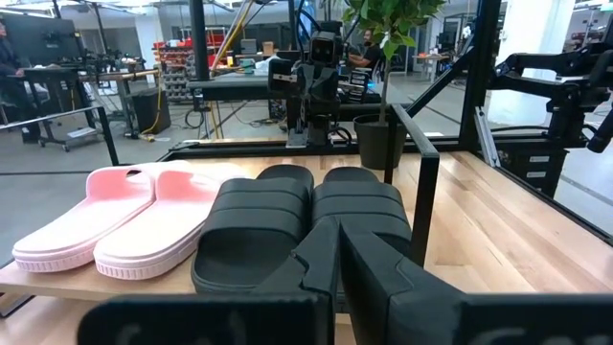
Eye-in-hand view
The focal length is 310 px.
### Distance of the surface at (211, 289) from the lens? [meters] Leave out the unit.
0.233

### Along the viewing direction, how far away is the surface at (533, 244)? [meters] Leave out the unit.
0.342

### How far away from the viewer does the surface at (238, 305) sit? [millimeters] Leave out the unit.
35

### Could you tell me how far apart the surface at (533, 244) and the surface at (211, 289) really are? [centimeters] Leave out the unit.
34.1

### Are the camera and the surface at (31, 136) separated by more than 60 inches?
Yes.

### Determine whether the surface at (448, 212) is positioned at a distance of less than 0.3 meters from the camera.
No.

